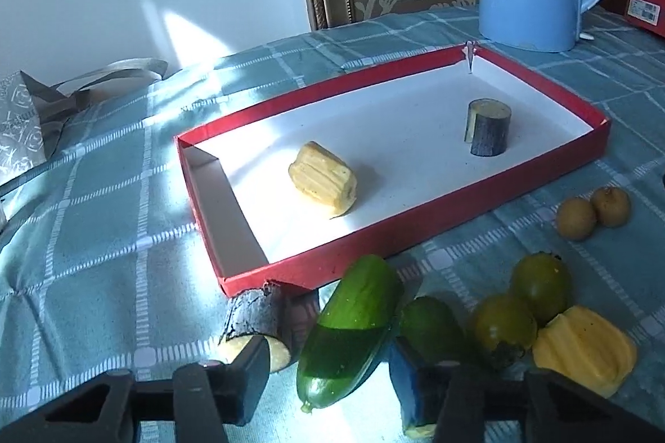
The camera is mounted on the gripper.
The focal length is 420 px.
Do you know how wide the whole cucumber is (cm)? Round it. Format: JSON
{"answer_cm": 3}
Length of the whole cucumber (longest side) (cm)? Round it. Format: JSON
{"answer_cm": 8}
